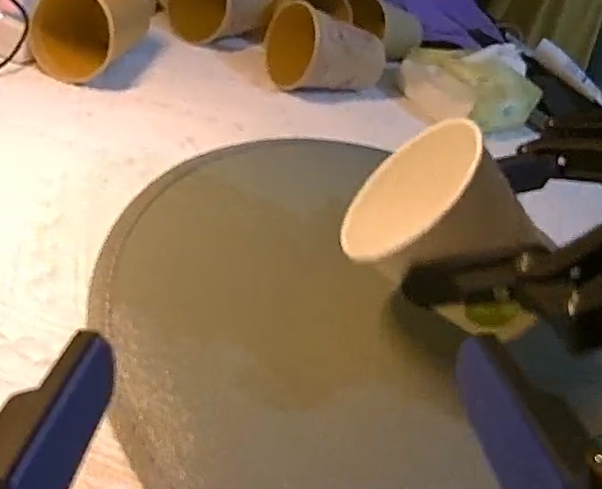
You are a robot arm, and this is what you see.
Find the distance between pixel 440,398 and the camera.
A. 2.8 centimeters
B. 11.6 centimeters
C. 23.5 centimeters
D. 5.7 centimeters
C
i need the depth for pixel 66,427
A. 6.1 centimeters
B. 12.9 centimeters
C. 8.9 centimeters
C
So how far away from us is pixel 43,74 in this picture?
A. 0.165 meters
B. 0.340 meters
B
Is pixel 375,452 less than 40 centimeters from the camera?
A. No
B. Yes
B
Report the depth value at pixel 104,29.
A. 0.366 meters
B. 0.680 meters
A
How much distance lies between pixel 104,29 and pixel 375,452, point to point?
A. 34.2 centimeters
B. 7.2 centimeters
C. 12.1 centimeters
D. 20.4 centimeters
A
